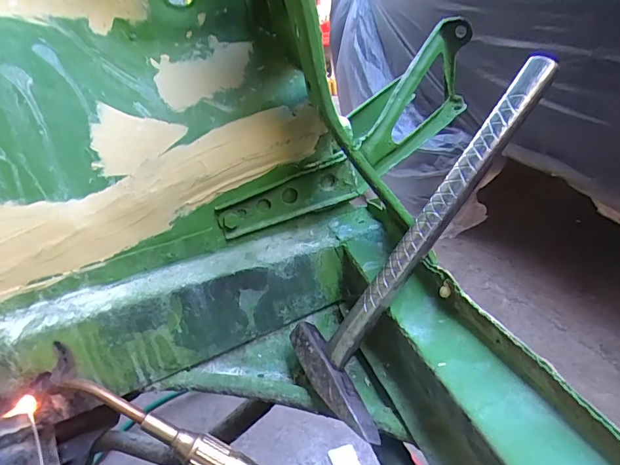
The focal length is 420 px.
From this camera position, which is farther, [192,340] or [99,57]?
[99,57]

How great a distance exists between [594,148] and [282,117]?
1.08 meters

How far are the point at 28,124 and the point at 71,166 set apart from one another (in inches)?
1.79

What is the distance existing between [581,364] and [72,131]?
117.8 centimetres

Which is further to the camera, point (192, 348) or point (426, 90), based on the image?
point (426, 90)

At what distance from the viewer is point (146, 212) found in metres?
0.34

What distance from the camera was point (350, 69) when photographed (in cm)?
171.6

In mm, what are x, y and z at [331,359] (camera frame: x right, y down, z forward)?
(16, 95, 314)

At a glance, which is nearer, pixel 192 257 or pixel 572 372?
pixel 192 257

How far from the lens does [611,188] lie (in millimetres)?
1111

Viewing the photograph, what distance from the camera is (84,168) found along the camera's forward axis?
338 millimetres

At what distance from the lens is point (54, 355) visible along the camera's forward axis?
31.9 cm

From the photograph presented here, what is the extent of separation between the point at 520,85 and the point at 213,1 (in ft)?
1.07

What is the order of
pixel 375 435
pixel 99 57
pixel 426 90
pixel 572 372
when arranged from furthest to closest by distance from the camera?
pixel 426 90 > pixel 572 372 > pixel 99 57 > pixel 375 435

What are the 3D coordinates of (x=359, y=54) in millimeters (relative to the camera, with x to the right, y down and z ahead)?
(198, -713, 1667)

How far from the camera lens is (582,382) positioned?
0.98 meters

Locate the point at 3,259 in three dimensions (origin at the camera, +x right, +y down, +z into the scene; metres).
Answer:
(-0.234, 0.020, 0.319)

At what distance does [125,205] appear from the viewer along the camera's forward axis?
0.34 meters

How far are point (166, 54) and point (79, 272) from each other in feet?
0.82

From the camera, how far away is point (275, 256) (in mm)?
357

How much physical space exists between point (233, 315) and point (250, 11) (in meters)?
0.32

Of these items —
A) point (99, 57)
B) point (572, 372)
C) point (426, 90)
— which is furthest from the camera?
point (426, 90)

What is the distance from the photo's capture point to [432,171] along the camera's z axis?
1.74 m
